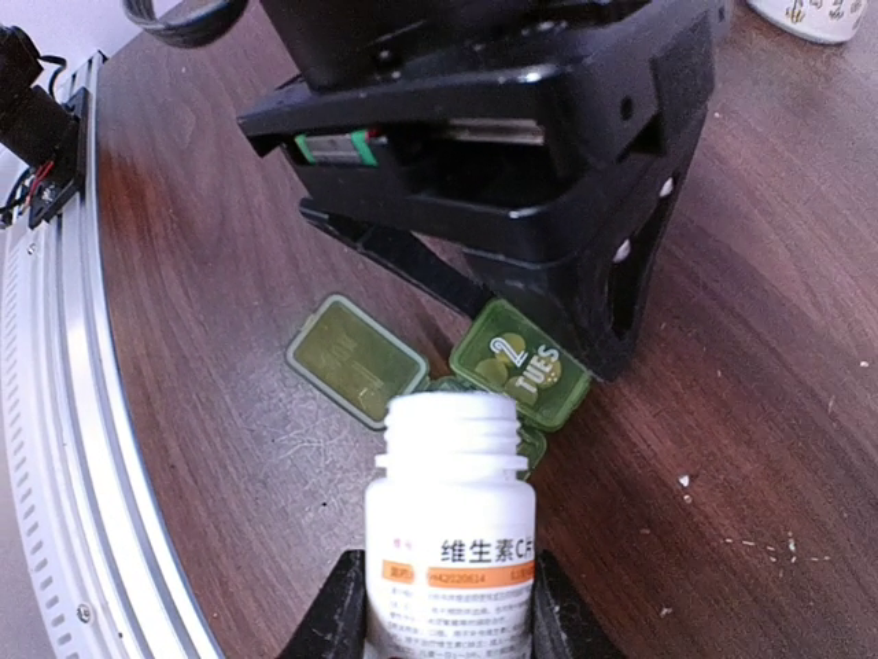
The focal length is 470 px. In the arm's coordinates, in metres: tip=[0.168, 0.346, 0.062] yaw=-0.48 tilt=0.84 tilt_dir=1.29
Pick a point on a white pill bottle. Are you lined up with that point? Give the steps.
White pill bottle: pixel (449, 514)
Where the gripper would land if lowered straight down: (453, 576)
Gap right in the picture ≈ 0.005 m
Gap up in the picture ≈ 0.015 m
Picture right, in the arm's axes = (cos(yaw), sin(yaw)) = (cos(-0.48), sin(-0.48)) = (0.887, -0.462)
Picture up, in the arm's axes = (-sin(yaw), cos(yaw)) = (0.462, 0.887)
Move = gap right · picture right + gap up · picture up = 0.005 · (0.887, -0.462) + 0.015 · (0.462, 0.887) = (0.011, 0.011) m
New position = tip + move = (0.168, 0.346) + (0.011, 0.011) = (0.179, 0.357) m
Distance to move = √(0.011² + 0.011²) = 0.016 m
Lined up (within 0.02 m)? 0.016 < 0.02, so yes
